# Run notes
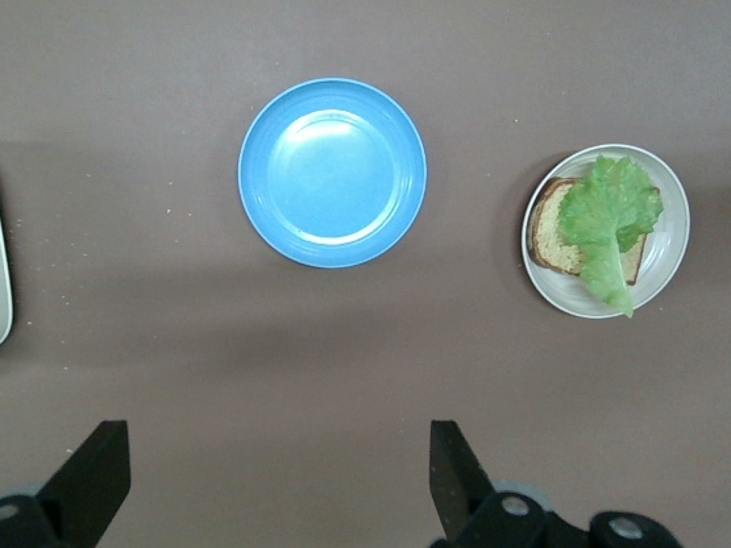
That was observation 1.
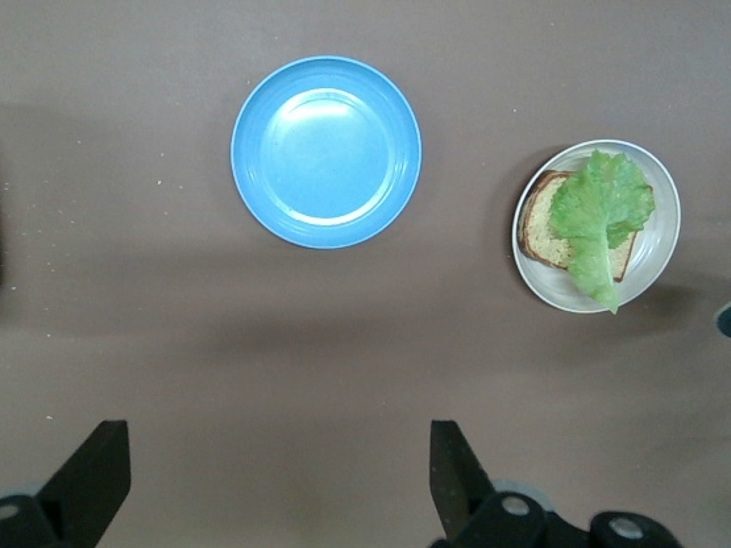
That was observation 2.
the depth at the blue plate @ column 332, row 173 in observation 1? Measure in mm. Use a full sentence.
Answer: The range from the camera to the blue plate @ column 332, row 173 in observation 1 is 554 millimeters.
